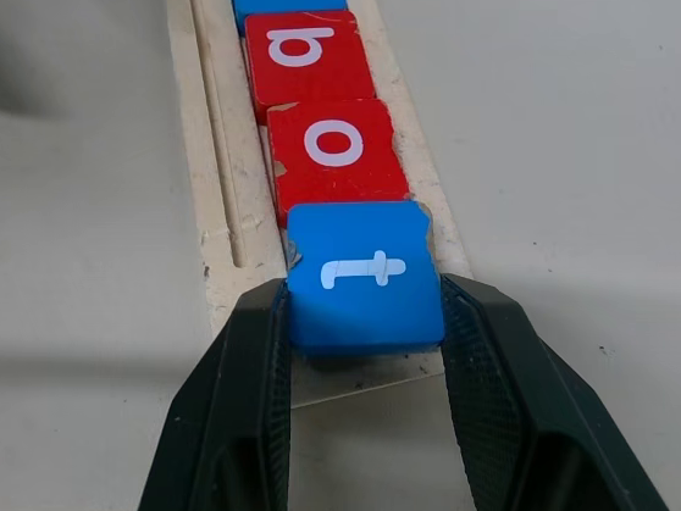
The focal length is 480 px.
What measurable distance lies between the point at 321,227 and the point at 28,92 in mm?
87

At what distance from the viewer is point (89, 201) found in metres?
0.11

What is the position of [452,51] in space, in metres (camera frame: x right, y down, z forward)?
(0.032, -0.058, 0.138)

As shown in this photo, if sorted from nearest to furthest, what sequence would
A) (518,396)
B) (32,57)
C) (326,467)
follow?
1. (518,396)
2. (326,467)
3. (32,57)

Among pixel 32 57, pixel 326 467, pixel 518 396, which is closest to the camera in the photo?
pixel 518 396

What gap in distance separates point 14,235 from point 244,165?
0.180ft

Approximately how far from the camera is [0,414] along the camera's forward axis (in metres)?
0.09

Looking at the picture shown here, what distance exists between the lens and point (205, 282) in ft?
0.35

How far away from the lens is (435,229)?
0.371ft

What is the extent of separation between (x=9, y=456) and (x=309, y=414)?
58mm

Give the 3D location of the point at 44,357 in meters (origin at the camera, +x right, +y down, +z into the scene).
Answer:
(-0.061, 0.021, 0.097)

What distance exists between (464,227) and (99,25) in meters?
0.11

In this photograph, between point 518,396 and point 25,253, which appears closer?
point 518,396

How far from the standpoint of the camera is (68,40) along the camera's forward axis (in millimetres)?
125

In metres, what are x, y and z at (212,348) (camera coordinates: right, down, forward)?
(-0.019, 0.014, 0.072)

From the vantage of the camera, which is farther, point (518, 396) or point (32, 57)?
point (32, 57)

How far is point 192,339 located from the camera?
4.04 inches

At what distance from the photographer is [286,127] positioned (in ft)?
0.35

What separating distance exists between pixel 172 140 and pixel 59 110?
30 millimetres

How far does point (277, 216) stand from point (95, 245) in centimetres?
4.3

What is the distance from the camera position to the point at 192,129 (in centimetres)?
11.4

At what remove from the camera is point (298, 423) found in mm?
97

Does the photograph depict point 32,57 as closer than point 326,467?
No
